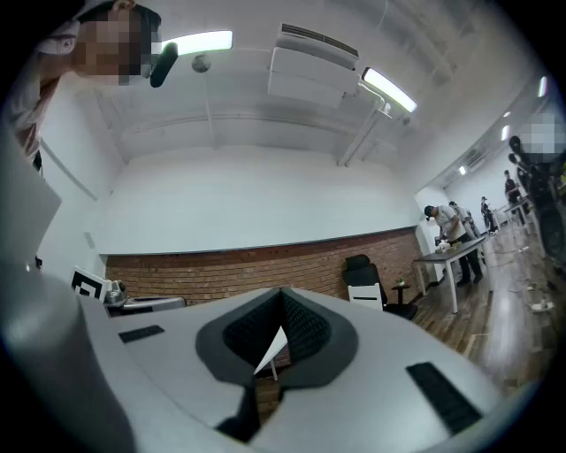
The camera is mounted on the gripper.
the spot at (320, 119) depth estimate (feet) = 6.0
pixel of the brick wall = (264, 263)
